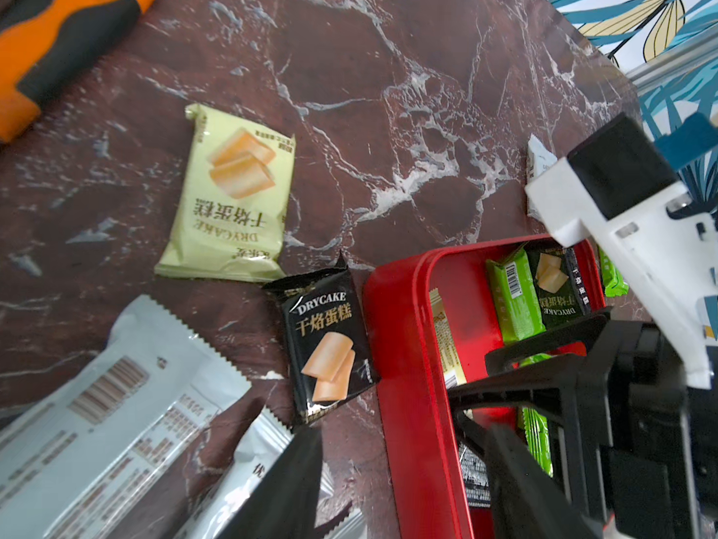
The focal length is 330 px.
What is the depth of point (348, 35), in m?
0.231
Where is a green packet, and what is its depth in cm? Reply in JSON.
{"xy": [510, 274], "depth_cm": 26.5}
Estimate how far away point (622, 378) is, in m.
0.119
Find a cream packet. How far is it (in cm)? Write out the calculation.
Pixel: (225, 241)
Edges: (218, 278), (248, 121)
Size in pixels = sqrt((248 - 218)**2 + (278 - 121)**2) = 160 px
Physical size ~ 7.3 cm
Depth = focal length * physical size / size in pixels = 330 * 7.3 / 160 = 15.1 cm
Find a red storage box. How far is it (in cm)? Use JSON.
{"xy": [435, 518], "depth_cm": 16.5}
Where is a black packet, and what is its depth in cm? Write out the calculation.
Pixel: (317, 296)
Edges: (287, 349), (364, 328)
Size in pixels = sqrt((364 - 287)**2 + (349 - 328)**2) = 80 px
Physical size ~ 4.2 cm
Depth = focal length * physical size / size in pixels = 330 * 4.2 / 80 = 17.3 cm
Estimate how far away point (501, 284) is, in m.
0.260
